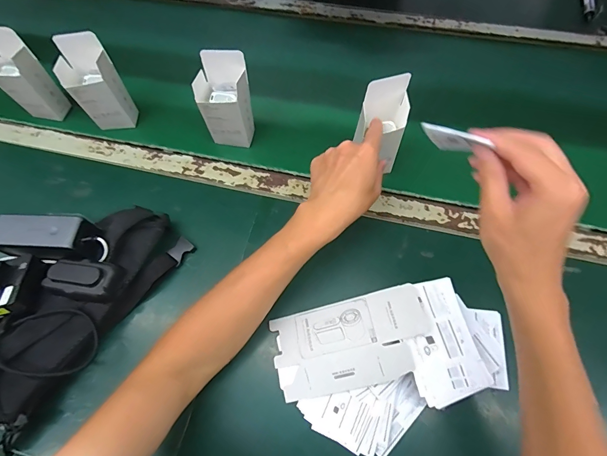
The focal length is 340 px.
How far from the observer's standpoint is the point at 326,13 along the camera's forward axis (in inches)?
27.96

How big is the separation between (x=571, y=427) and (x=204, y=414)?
1.168 ft

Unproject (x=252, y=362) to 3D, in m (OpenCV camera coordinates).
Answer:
(-0.065, 0.169, 0.430)

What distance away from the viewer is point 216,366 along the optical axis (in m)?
0.388

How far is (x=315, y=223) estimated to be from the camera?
1.252ft

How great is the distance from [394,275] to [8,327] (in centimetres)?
50.5

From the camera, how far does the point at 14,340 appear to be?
412 millimetres

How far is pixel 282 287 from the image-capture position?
400 millimetres

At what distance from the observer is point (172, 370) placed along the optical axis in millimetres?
349

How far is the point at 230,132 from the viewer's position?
56.2 centimetres

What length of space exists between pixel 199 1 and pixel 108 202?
0.516m

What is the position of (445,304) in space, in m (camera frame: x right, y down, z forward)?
(0.169, 0.091, 0.411)

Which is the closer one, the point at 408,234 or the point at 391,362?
the point at 391,362

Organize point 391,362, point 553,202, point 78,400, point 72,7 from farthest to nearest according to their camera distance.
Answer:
point 72,7
point 78,400
point 391,362
point 553,202

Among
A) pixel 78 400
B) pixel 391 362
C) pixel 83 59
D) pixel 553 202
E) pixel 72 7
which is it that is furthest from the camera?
pixel 72 7

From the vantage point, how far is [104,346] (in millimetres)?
440

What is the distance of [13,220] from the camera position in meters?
0.461

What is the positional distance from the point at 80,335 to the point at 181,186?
0.248m

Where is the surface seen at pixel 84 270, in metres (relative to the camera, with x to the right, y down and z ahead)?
(-0.284, 0.056, 0.437)

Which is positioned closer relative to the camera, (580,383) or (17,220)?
(580,383)

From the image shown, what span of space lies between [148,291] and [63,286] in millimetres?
102

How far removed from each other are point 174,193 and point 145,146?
0.388ft

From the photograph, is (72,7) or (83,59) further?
(72,7)
